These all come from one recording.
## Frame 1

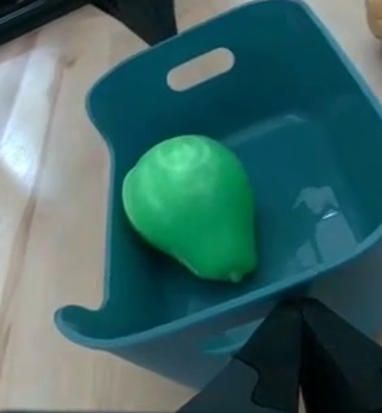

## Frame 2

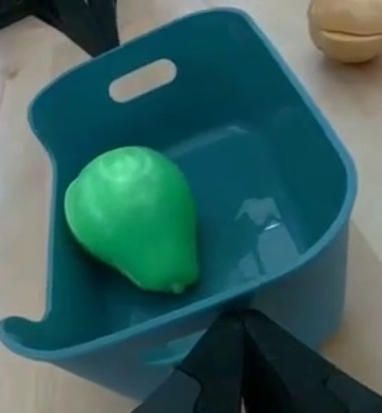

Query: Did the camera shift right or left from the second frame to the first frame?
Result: Left.
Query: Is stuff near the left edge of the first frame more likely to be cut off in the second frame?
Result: Yes.
